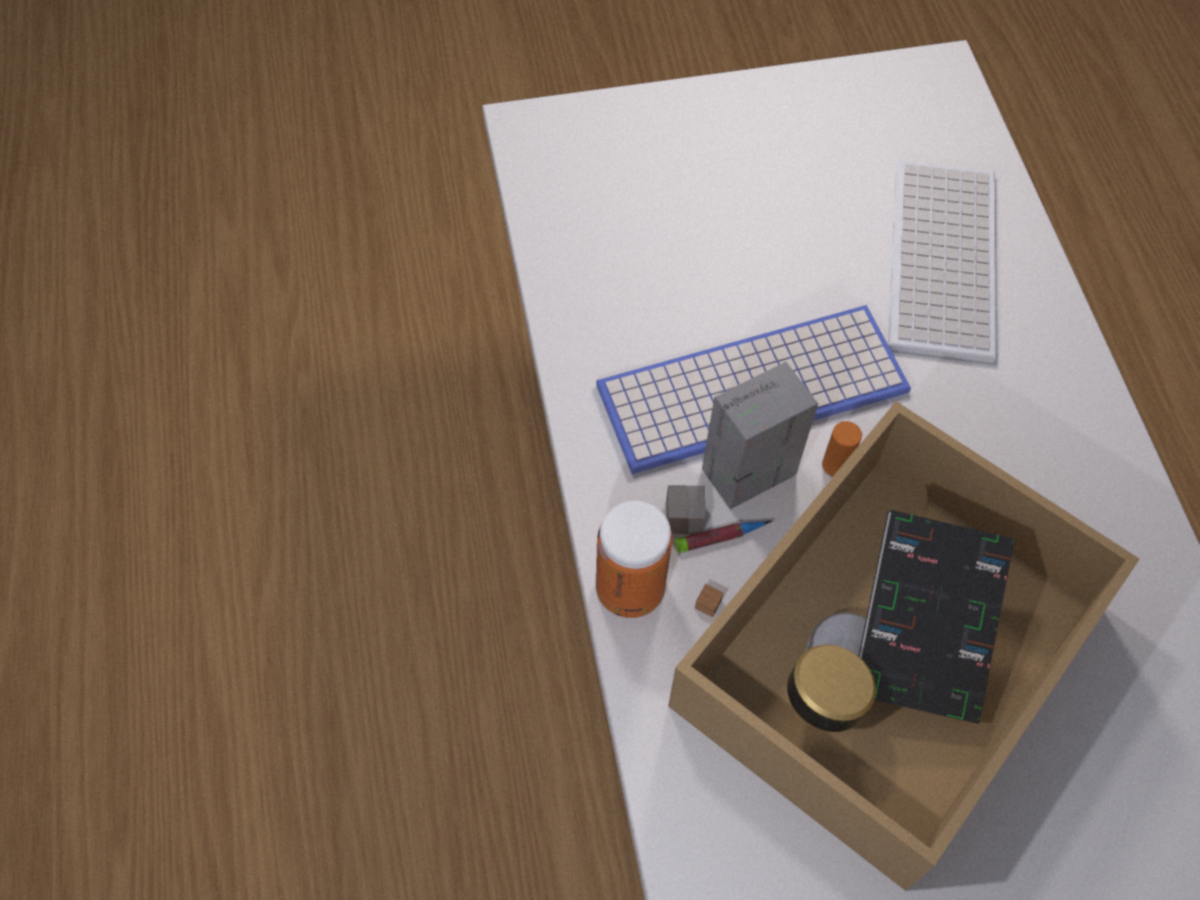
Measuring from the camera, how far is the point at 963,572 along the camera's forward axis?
4.535 ft

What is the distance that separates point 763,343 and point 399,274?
109.5cm

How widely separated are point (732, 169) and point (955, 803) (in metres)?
0.879

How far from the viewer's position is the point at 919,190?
1.732 metres

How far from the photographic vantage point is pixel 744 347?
160.5 centimetres

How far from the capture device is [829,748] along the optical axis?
54.23 inches

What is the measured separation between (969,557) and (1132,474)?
0.300 m

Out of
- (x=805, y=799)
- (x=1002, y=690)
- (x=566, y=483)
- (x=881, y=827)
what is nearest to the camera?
(x=881, y=827)

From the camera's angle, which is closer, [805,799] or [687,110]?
[805,799]

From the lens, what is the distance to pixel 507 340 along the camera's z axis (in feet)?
8.013

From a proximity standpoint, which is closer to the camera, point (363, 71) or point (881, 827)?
point (881, 827)

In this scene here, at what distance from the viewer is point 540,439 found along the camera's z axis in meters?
2.340

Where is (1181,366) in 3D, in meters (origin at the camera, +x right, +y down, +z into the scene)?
(1.079, -0.155, 2.439)

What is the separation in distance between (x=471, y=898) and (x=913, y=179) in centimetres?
121.0

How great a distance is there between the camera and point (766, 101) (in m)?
1.827

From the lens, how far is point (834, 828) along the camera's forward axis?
4.329 ft

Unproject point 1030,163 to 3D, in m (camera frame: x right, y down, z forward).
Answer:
(0.876, -0.583, 2.675)
